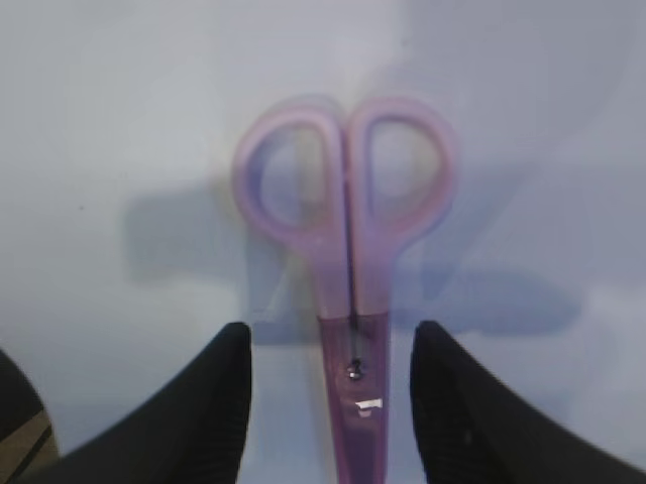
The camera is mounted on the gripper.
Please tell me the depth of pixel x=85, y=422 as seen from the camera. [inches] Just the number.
5.8

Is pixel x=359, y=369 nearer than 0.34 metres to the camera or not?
Yes.

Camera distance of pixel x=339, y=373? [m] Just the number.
0.140

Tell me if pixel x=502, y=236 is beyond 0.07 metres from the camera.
Yes.

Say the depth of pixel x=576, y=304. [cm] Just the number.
13.8

